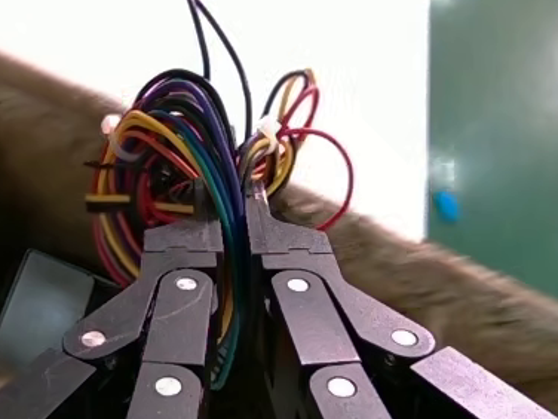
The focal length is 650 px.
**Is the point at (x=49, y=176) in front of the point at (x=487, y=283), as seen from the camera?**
Yes

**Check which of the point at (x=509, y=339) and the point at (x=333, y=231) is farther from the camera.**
The point at (x=509, y=339)

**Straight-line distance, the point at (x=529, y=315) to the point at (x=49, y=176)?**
7.7 inches

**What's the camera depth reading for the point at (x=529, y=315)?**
10.9 inches

